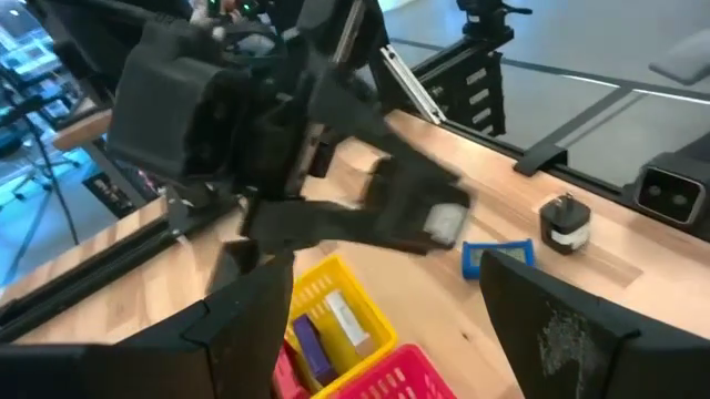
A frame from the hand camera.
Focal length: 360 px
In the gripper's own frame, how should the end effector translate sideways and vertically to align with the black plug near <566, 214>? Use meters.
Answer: To line the gripper up with the black plug near <566, 214> in its own frame, it should move 0.168 meters right and 0.058 meters down.
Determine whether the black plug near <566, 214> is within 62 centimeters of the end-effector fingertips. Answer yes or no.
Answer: Yes
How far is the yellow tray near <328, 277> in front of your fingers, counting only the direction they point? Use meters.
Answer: The yellow tray near <328, 277> lies ahead of the gripper tips, along the gripper axis, by 0.198 meters.
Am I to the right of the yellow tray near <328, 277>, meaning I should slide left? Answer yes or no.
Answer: Yes
